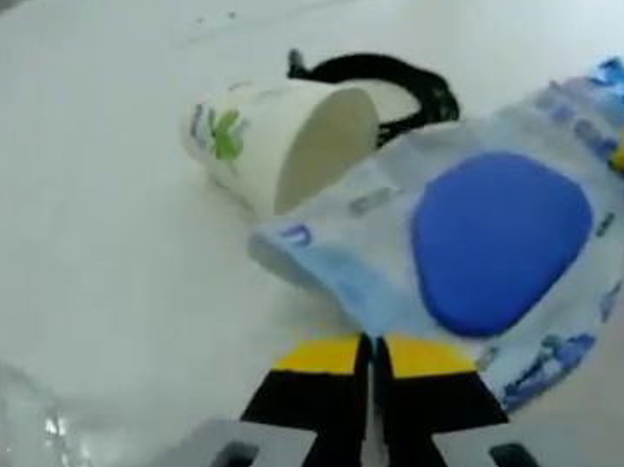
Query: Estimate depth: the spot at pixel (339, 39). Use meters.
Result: 0.280 meters
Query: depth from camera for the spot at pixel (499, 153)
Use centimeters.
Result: 16.7 centimeters
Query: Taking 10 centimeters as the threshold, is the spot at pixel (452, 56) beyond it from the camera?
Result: yes
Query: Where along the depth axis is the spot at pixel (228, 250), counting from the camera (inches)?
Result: 7.0 inches
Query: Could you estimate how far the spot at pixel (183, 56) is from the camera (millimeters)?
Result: 278 millimeters
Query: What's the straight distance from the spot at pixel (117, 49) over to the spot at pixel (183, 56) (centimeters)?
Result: 9.5 centimeters
